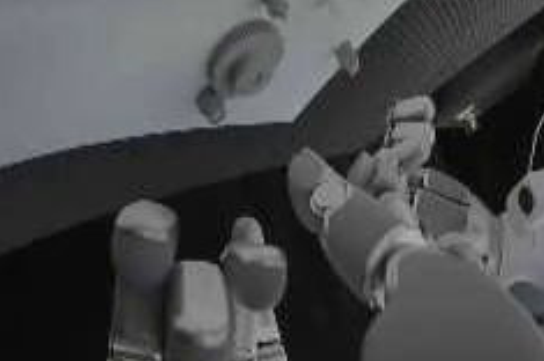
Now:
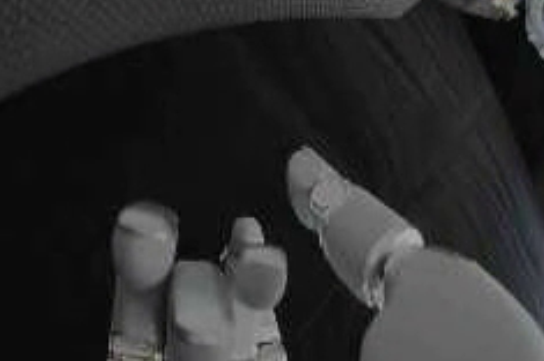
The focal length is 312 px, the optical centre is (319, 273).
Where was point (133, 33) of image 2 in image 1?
[106, 210]
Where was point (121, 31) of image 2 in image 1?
[96, 210]
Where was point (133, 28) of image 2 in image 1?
[106, 207]
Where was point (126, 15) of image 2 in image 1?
[100, 200]
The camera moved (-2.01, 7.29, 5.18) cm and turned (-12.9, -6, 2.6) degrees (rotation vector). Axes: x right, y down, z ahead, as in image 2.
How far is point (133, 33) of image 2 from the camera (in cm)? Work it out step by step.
Match in image 1: (106, 210)
Lens distortion: too large to triangulate
Depth ≈ 22.5 cm
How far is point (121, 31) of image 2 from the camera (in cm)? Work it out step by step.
Match in image 1: (96, 210)
Lens distortion: too large to triangulate
Depth ≈ 21.1 cm
